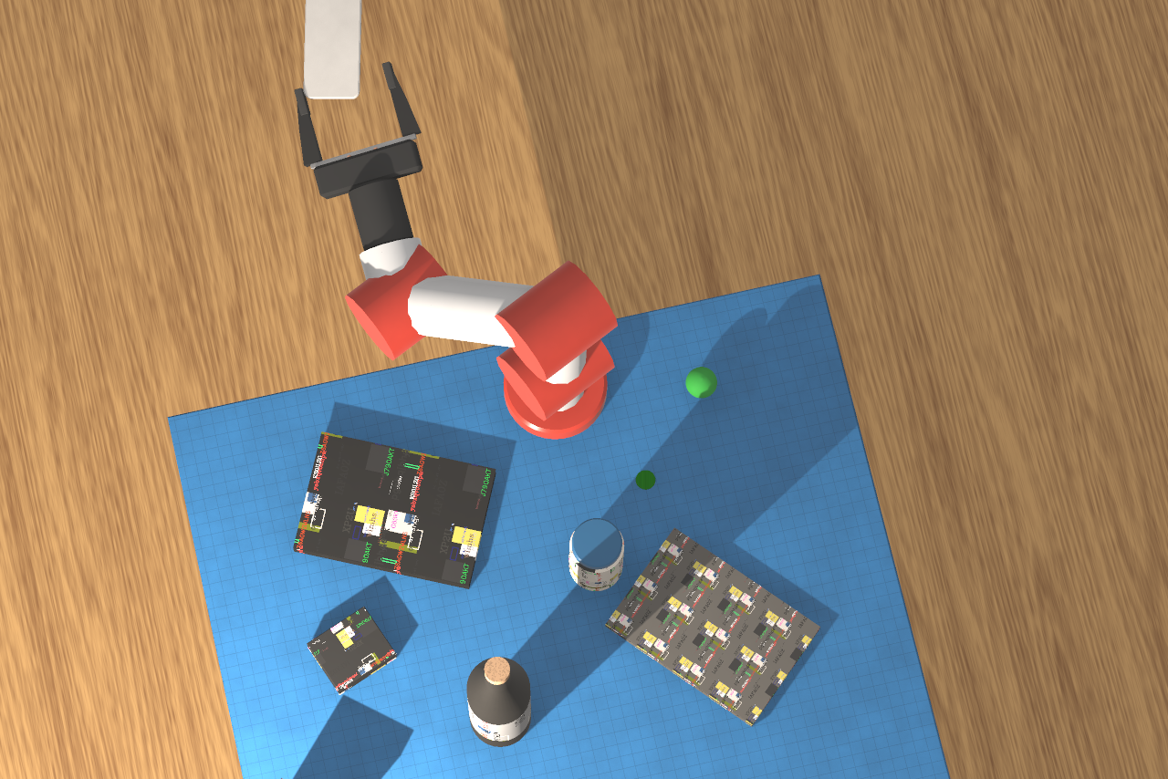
- more distant of the book at (x=713, y=627) / pixel (x=784, y=111): pixel (x=784, y=111)
- more distant of pixel (x=380, y=135) / the coin at (x=645, y=480): pixel (x=380, y=135)
- 3D dist the coin at (x=645, y=480) to the ball at (x=701, y=382): 0.14 m
